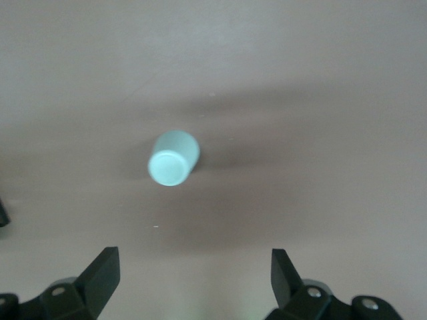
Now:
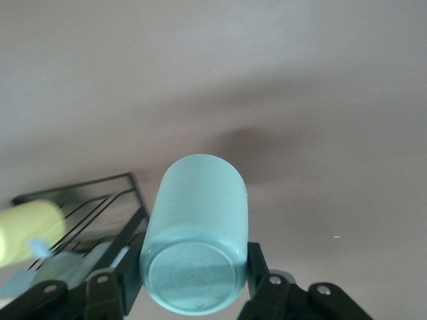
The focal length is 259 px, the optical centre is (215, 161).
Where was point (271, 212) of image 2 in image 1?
[103, 204]
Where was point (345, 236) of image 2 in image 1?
[162, 227]
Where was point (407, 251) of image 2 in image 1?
[208, 241]
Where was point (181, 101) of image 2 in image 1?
[21, 108]
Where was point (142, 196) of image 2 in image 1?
out of view
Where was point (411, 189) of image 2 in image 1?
[204, 194]
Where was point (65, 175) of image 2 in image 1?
out of view
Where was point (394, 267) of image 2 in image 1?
[202, 254]
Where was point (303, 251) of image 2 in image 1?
[131, 238]
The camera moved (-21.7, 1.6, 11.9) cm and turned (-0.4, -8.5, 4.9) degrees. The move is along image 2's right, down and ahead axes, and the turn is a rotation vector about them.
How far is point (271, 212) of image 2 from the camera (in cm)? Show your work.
In image 1: (103, 204)
Lens distortion: small
Without the rotation = (103, 204) rotated by (0.4, 8.5, -4.9) degrees = (150, 207)
Shift in x = 150 − 271 = -121 px
Pixels from centre = 150 − 215 = -65 px
Depth = (focal length × move right − pixels from centre × move ahead) / shift = (259 × (-21.7) − (-65) × 11.9) / (-121) = (-5620.3 − (-773.5)) / (-121) = -4846.8 / (-121) = 40.1 cm
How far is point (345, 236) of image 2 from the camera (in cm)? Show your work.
In image 1: (162, 227)
Lens distortion: small
Without the rotation = (162, 227) rotated by (0.4, 8.5, -4.9) degrees = (207, 227)
Shift in x = 207 − 345 = -138 px
Pixels from centre = 207 − 215 = -8 px
Depth = (focal length × move right − pixels from centre × move ahead) / shift = (259 × (-21.7) − (-8) × 11.9) / (-138) = (-5620.3 − (-95.2)) / (-138) = -5525.1 / (-138) = 40.0 cm
